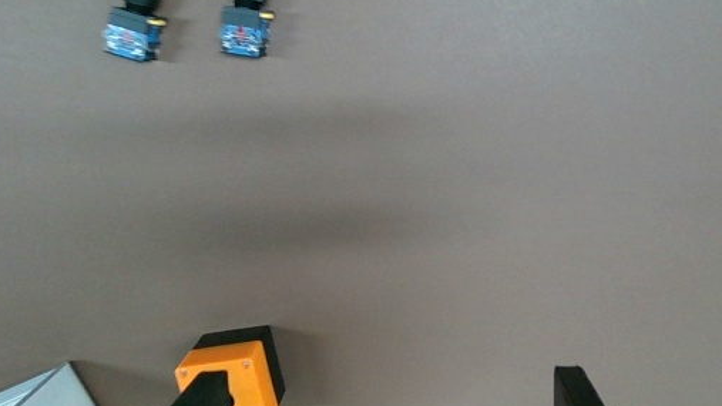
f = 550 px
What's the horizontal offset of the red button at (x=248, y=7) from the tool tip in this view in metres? Just about 0.139 m to the left.
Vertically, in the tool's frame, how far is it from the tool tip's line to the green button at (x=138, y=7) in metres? Looks like 0.168 m up.
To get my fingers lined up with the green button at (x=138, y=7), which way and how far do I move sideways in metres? Estimate: 0.233 m to the left.
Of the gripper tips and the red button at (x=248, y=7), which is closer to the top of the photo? The red button at (x=248, y=7) is closer to the top edge than the gripper tips.
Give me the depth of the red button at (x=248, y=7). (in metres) About 0.466 m from the camera.
